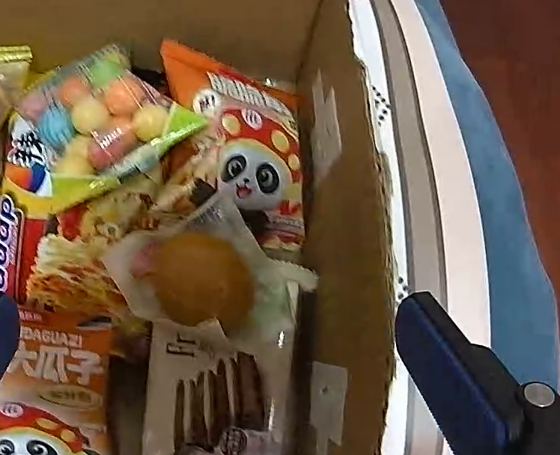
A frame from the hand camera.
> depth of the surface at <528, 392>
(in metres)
0.079 metres
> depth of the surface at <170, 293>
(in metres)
0.180 metres
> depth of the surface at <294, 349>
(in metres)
0.201 metres
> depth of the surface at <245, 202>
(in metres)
0.205 metres
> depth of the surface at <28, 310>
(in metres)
0.171 metres
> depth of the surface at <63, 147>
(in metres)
0.190 metres
